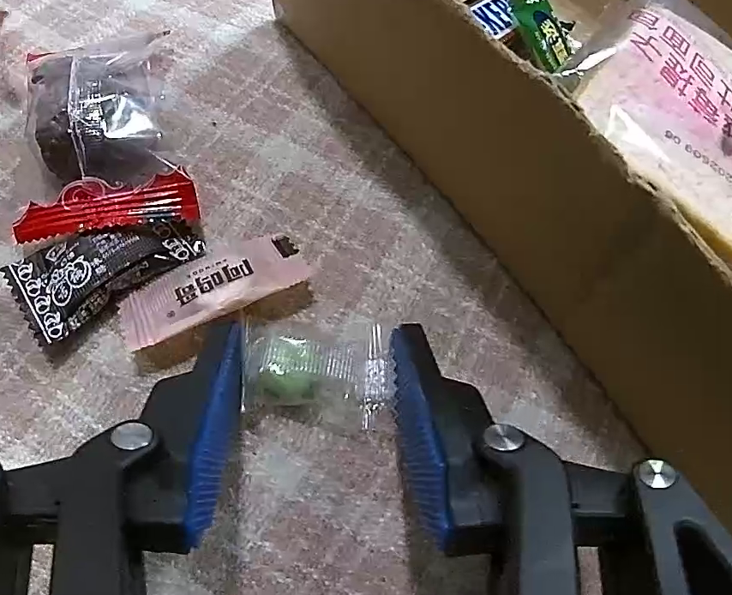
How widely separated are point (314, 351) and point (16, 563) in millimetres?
83

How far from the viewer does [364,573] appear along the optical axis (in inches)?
4.27

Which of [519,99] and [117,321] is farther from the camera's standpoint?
[117,321]

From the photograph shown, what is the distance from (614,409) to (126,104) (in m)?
0.16

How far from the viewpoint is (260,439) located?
11.8 cm

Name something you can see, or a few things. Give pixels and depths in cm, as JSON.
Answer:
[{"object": "green candy", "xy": [299, 376], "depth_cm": 12.3}, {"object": "cardboard box", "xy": [522, 141], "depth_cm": 10.3}]

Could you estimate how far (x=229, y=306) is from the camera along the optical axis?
4.86 inches

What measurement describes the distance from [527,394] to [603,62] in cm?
9.2

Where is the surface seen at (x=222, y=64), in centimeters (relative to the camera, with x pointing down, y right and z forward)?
(-8.0, -4.9, 16.5)

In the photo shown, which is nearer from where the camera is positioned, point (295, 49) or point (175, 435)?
point (175, 435)

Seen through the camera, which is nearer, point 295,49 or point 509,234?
point 509,234

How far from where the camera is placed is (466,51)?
9.9cm

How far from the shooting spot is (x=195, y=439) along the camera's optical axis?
0.268ft

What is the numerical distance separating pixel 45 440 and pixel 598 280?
0.13 metres

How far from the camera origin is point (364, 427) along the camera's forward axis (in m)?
0.12

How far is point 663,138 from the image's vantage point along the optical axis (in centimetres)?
11.4

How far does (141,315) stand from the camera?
0.399 feet

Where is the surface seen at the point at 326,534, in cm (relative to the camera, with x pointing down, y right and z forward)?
(5.4, -0.8, 11.1)
